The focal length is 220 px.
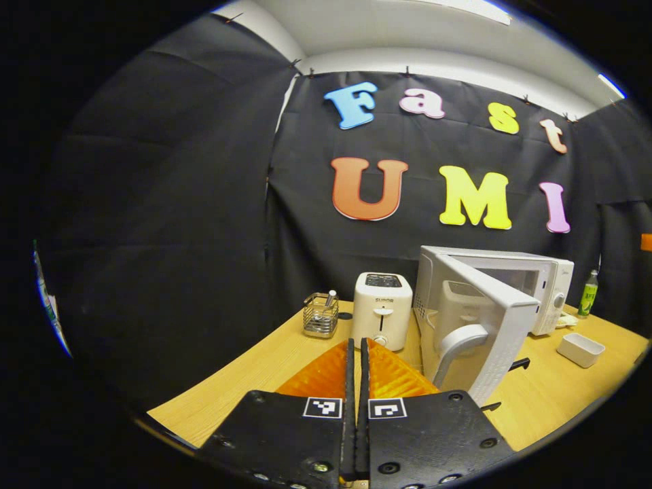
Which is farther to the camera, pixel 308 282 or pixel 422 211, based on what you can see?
pixel 308 282

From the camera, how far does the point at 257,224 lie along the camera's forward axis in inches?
31.77

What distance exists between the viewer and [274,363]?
1.105 feet

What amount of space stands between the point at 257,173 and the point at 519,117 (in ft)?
4.377

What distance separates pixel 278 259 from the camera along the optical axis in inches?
33.72

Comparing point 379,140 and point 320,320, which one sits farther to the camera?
point 379,140

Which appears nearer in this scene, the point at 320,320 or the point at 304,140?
the point at 320,320

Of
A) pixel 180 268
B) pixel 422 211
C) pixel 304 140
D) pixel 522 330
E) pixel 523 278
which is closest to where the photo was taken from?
pixel 522 330

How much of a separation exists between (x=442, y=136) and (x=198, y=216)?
99.6cm

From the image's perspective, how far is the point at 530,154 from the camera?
58.9 centimetres

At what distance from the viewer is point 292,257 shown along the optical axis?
847 millimetres

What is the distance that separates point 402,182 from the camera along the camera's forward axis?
30.22 inches

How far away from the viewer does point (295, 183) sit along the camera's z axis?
2.739 feet

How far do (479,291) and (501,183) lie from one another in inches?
33.41

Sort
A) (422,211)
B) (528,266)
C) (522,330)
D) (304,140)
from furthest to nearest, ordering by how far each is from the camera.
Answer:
1. (304,140)
2. (422,211)
3. (528,266)
4. (522,330)

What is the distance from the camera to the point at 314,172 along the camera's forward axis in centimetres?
82.9

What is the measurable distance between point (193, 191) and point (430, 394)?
2.396 ft

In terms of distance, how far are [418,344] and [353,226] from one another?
523mm

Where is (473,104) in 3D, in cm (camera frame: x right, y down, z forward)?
(66.8, -79.8, 66.4)

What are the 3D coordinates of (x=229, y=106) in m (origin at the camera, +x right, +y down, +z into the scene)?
(-0.385, -0.560, 0.586)

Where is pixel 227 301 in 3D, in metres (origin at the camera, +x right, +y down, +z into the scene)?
(-0.357, 0.222, 0.698)

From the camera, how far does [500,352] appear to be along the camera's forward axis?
3.90 inches

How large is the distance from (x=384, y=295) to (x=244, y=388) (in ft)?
1.016
